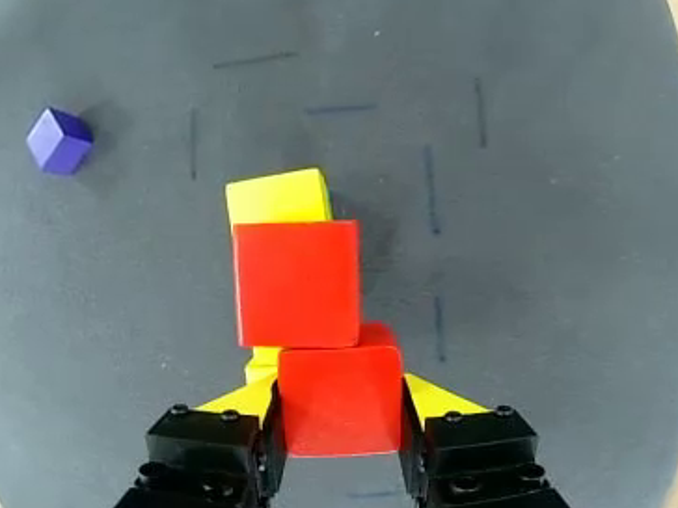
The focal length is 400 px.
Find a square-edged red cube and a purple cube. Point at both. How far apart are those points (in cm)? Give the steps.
Square-edged red cube: at (297, 272), depth ≈ 9.0 cm
Purple cube: at (60, 136), depth ≈ 18.1 cm
Difference in the image plane ≈ 17.7 cm
Depth difference = 18.1 − 9.0 = 9.1 cm
Total distance = √(difference in the image plane² + depth difference²) = √(17.7² + 9.1²) = 19.9 cm
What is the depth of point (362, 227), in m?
0.206
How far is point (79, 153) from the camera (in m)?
0.204
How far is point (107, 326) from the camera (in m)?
0.212
